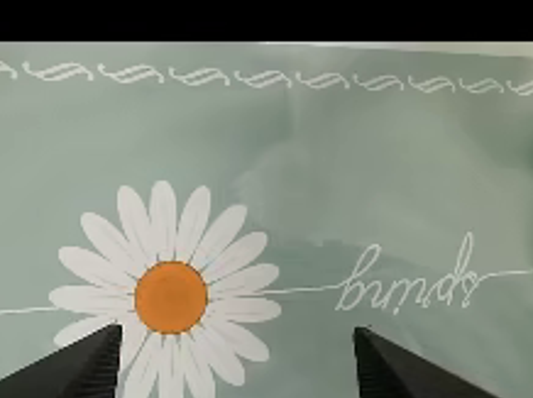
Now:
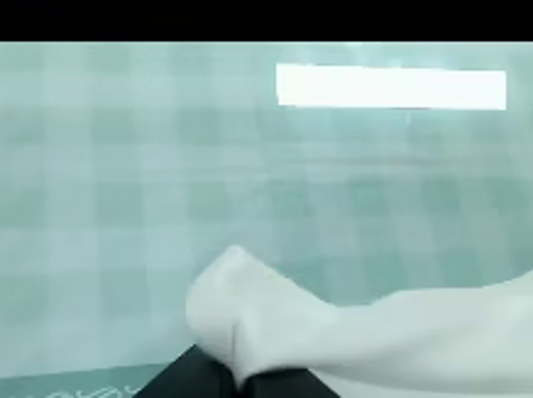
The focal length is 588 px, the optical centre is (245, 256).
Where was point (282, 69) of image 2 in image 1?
out of view
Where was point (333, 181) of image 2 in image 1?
out of view
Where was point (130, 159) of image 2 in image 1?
out of view
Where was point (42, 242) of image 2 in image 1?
out of view
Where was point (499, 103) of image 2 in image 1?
out of view
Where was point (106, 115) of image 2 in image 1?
out of view
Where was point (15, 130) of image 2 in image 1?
out of view
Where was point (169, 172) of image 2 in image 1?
out of view
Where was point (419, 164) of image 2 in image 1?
out of view
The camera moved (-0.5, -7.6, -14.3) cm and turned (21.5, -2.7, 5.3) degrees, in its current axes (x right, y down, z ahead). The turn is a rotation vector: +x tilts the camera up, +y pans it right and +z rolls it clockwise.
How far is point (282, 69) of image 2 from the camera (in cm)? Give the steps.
Same point in image 1: out of view, so can't triangulate
Depth by eye ~ 56.5 cm
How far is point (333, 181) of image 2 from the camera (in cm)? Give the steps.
Same point in image 1: out of view, so can't triangulate
Depth by eye ~ 53.5 cm
